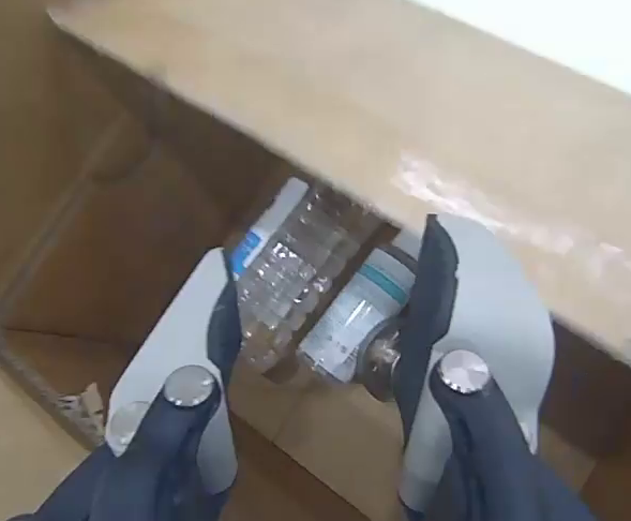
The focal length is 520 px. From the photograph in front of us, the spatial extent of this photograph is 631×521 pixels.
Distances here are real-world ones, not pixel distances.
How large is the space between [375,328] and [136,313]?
0.155 m

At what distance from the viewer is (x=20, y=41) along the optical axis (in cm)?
19.9

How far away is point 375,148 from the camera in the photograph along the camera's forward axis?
0.563ft

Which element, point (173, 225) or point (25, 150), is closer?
point (25, 150)

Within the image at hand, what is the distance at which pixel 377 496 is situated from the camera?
0.330 meters

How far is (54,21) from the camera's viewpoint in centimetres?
20.3

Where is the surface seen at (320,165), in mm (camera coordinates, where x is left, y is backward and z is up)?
(-1, -166, 31)

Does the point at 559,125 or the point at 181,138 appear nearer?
the point at 559,125

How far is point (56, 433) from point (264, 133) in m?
0.150

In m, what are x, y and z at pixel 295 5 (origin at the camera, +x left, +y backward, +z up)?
(0.010, -0.219, 0.109)

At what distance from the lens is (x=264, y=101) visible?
18.2 centimetres

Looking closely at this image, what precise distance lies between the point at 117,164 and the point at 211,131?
0.063 metres

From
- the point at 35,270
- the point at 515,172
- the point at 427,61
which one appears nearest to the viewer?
the point at 515,172

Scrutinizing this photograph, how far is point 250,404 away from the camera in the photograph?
1.186 ft

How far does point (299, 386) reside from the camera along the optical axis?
1.173 feet

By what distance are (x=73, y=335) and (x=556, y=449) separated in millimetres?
297

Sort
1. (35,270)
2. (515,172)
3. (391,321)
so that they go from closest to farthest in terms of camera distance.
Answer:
(515,172) → (35,270) → (391,321)

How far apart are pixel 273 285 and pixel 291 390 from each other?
91mm

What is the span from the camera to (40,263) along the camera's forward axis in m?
0.258

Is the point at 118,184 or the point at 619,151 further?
the point at 118,184

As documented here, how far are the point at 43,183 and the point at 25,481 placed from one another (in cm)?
12.9

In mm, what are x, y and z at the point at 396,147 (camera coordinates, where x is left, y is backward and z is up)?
(-26, -172, 38)

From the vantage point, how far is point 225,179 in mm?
342
